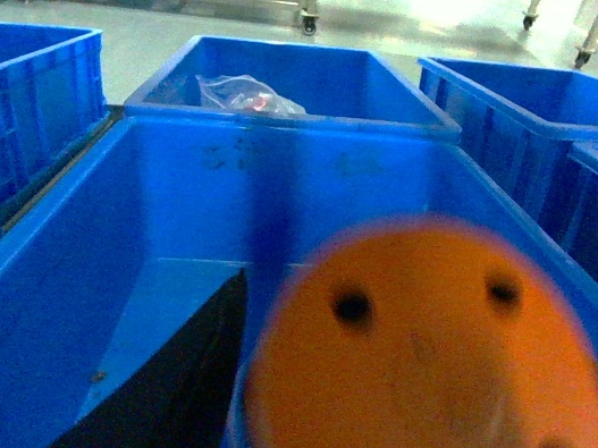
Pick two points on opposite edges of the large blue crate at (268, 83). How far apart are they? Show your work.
True size: about 35.2 cm
Opposite edges: (155, 74), (426, 97)
Size in the image = sqrt((426 - 155)^2 + (97 - 74)^2) = 272 px
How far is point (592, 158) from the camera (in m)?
0.463
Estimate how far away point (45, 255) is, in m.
0.258
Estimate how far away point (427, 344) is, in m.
0.062
